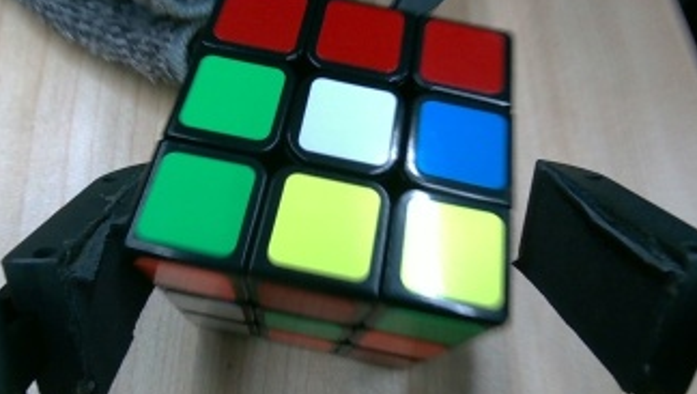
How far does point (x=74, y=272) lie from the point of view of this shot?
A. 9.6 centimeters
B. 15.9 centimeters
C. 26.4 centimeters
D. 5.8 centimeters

D

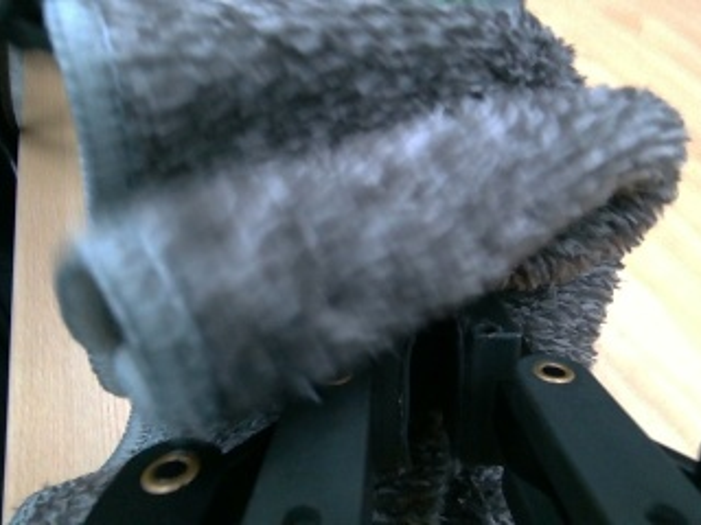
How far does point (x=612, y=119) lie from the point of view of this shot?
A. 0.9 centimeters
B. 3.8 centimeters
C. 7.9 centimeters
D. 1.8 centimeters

C

